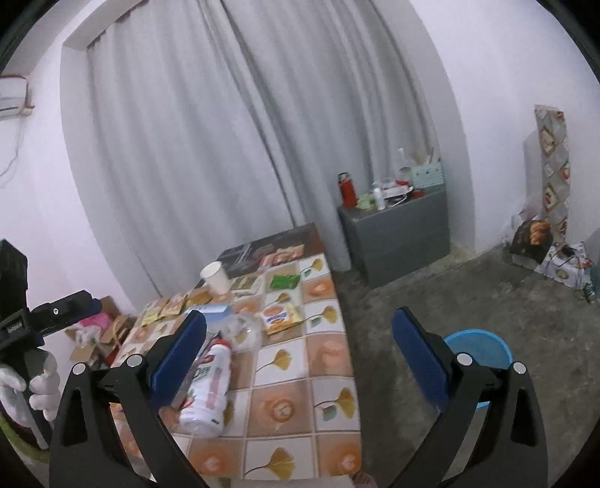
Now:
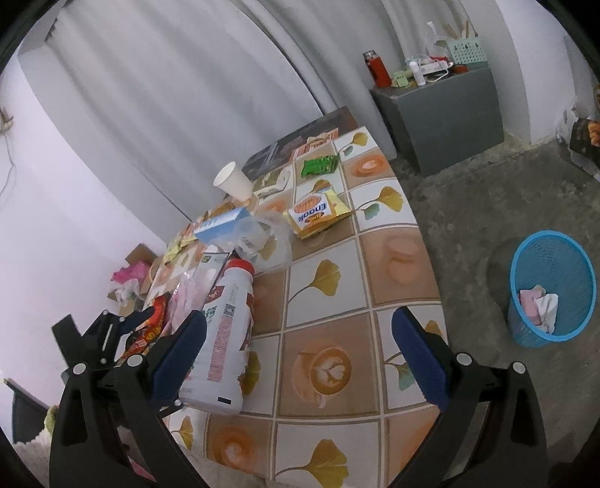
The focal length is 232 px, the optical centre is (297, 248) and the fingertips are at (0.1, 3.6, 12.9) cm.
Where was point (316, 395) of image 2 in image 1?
[273, 423]
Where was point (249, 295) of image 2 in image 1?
[230, 363]
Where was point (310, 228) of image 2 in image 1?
[274, 328]
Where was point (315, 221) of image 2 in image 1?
[278, 324]
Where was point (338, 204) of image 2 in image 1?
[294, 314]
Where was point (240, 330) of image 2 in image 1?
[225, 383]
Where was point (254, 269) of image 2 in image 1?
[231, 348]
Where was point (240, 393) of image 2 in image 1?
[222, 421]
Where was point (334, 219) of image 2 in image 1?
[290, 324]
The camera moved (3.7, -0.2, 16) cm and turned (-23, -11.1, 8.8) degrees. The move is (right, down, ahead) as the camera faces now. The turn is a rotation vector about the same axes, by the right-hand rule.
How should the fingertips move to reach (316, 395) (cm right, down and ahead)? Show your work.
Match in image 1: (273, 423)
Lens distortion: too large to triangulate
Depth ≈ 17.1 cm
Right of the camera ≈ 1.6 cm
Down from the camera ≈ 12.8 cm
Offset = (right, down, depth) - fingertips = (1.6, 12.8, 17.1) - (0.1, 3.6, 12.9) = (1.5, 9.2, 4.2) cm
Between the fingers? no
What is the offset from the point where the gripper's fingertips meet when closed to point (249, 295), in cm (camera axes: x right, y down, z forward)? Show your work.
Match in image 1: (230, 363)
Lens distortion: too large to triangulate
Depth ≈ 26.9 cm
Right of the camera ≈ -5.8 cm
Down from the camera ≈ 5.6 cm
Offset = (right, down, depth) - fingertips = (-5.8, 5.6, 26.9) - (0.1, 3.6, 12.9) = (-5.9, 2.0, 14.0) cm
Between the fingers? no
